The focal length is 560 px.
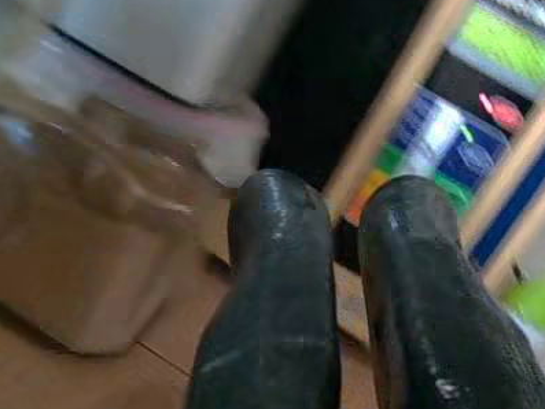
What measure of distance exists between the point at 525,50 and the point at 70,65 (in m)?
0.258

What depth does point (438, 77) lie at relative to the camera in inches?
13.46

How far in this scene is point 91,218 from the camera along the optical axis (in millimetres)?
264

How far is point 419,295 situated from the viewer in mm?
67

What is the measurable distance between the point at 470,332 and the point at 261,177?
0.053 metres

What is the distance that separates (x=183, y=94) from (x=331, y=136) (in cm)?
14.7

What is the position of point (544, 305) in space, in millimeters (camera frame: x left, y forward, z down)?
(-217, 429, 81)

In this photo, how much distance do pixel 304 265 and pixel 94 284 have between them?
22.0 cm

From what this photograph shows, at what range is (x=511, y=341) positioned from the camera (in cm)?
6.2

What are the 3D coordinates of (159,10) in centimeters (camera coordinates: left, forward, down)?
(4.8, 23.4, -8.2)

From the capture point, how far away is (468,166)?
0.351 m

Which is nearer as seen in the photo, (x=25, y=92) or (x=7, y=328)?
(x=25, y=92)

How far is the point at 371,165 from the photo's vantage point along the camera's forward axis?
1.197 feet

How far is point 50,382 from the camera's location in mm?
275

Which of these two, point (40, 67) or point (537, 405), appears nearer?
point (537, 405)

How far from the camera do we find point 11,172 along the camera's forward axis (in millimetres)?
268

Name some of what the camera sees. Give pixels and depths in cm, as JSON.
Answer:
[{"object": "jar", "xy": [85, 229], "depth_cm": 26.6}]

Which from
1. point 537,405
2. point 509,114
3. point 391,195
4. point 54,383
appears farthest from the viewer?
point 509,114
